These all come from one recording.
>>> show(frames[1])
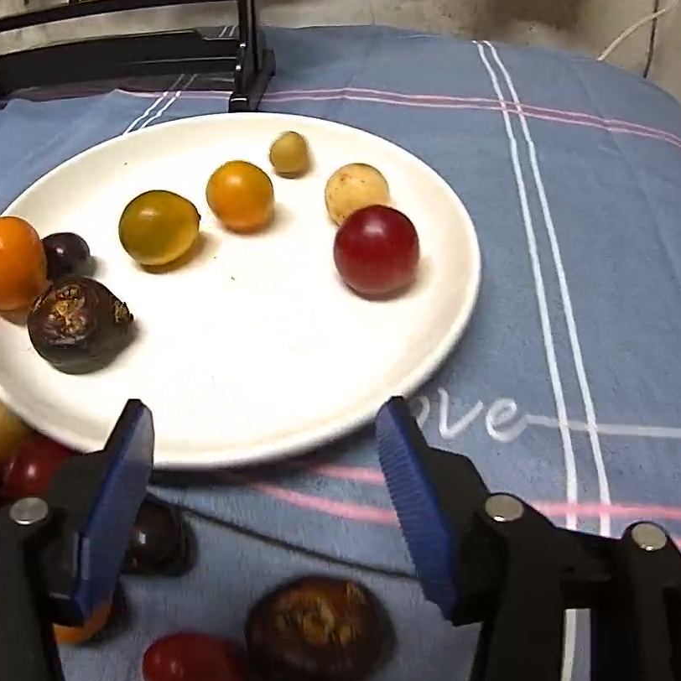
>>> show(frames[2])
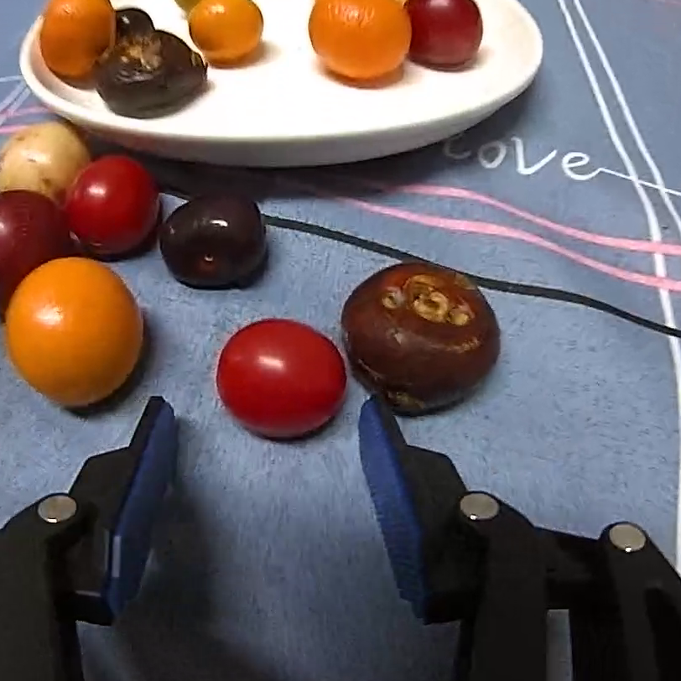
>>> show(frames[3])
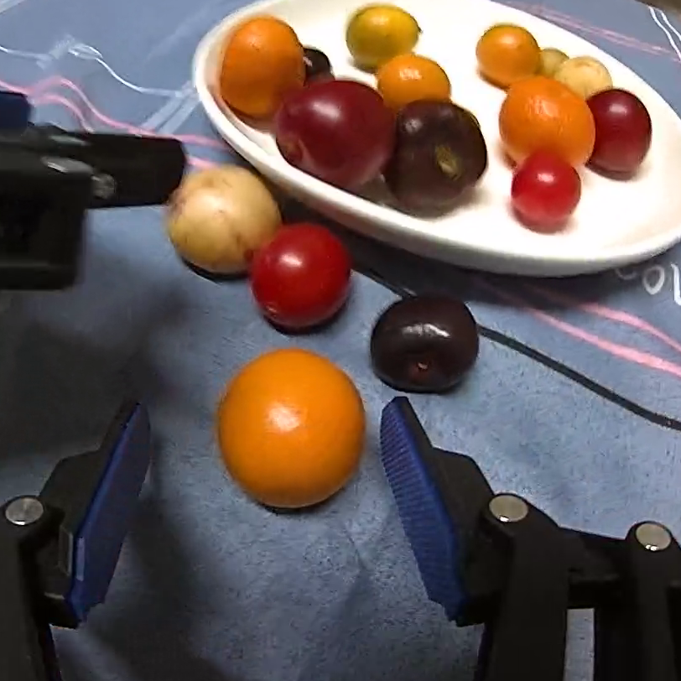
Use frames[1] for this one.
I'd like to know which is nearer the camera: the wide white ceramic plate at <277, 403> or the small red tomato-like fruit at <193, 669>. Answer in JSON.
{"result": "small red tomato-like fruit"}
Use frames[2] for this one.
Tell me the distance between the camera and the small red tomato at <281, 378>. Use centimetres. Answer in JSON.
{"result_cm": 11.3}
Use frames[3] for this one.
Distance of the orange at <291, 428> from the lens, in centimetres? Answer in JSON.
{"result_cm": 11.1}
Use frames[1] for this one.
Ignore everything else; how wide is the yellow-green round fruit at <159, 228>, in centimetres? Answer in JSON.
{"result_cm": 4.2}
